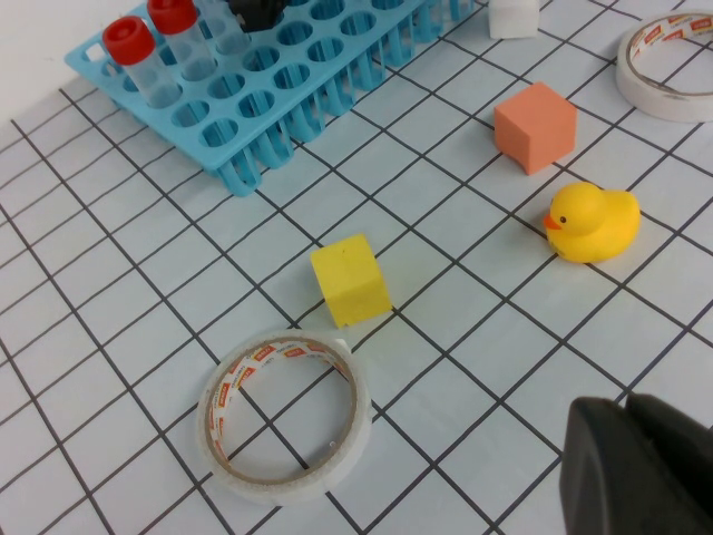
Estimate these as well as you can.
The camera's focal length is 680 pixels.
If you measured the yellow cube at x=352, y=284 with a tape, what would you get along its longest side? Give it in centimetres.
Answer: Estimated 4.7 centimetres.
